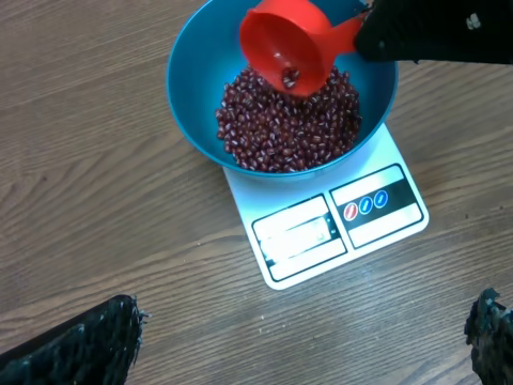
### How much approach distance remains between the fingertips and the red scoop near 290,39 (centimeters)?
Approx. 15.9 centimeters

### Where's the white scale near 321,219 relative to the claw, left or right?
Right

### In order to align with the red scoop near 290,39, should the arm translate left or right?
Left

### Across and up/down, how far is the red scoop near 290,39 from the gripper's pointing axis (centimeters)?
1.1 centimeters left, 6.4 centimeters up

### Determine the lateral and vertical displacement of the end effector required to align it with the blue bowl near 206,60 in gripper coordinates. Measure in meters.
0.085 meters left, 0.045 meters up

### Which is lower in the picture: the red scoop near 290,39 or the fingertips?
The fingertips

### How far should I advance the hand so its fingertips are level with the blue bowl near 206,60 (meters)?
Approx. 0.236 meters

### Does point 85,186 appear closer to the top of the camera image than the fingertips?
Yes

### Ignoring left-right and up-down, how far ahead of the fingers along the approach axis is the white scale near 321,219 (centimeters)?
Approx. 18.9 centimeters

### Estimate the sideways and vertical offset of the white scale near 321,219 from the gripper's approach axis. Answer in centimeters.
1.1 centimeters right, 8.0 centimeters down

